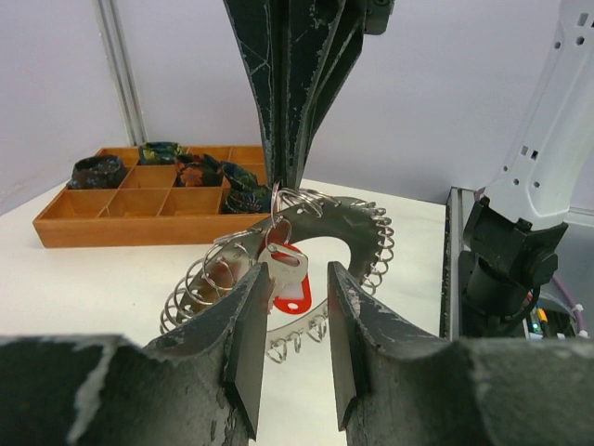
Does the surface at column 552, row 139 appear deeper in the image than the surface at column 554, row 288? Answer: no
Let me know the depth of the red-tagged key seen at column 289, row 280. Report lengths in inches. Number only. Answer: 7.0
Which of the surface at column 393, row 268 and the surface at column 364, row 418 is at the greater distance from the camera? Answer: surface at column 393, row 268
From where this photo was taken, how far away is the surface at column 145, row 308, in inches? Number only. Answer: 17.4
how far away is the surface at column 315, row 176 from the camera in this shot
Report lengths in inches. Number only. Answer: 31.1
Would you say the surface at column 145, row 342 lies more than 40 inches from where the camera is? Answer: no
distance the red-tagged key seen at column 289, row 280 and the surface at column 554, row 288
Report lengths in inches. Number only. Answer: 18.2
